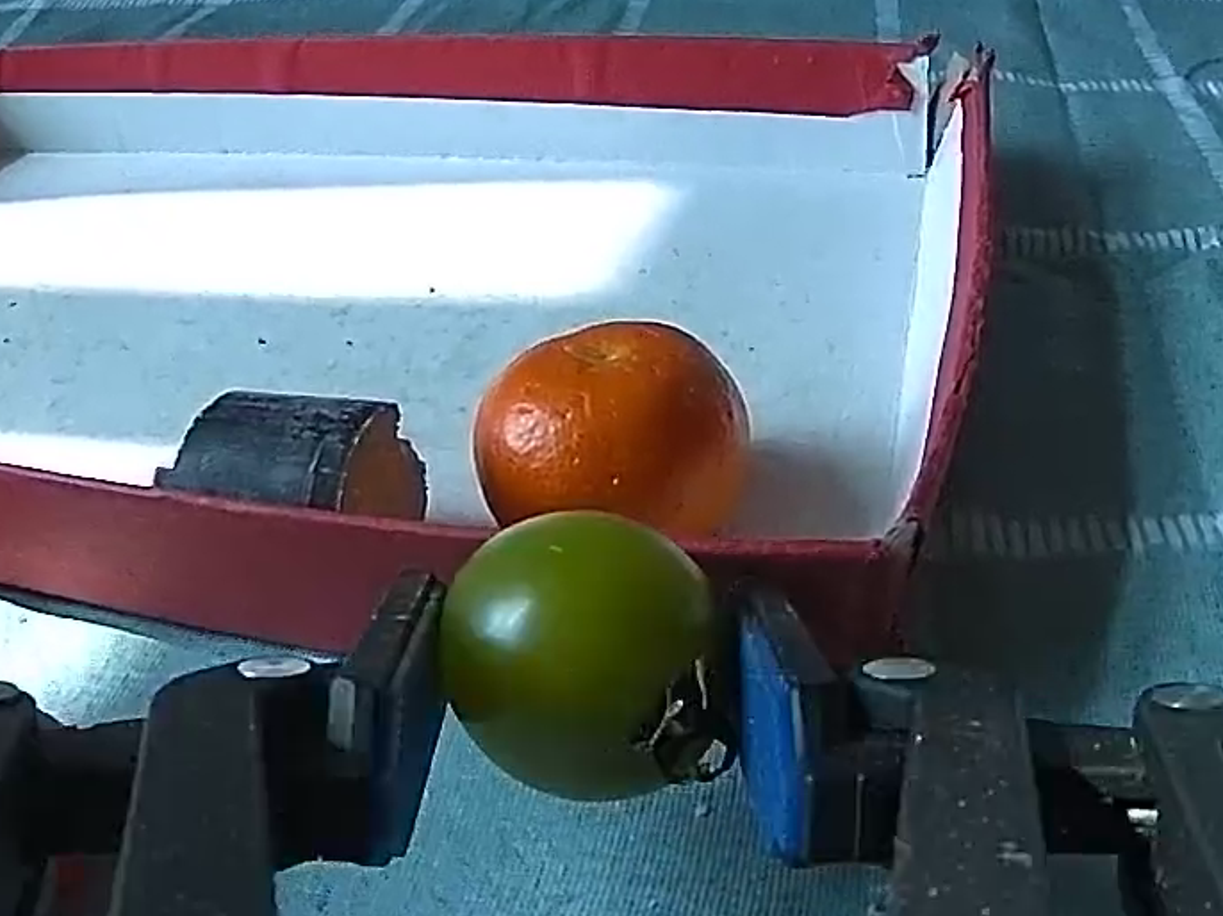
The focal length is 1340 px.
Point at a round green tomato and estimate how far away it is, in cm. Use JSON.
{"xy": [573, 622], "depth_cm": 11.9}
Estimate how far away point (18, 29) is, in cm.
53.1
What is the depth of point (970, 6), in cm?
45.5
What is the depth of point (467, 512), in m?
0.232
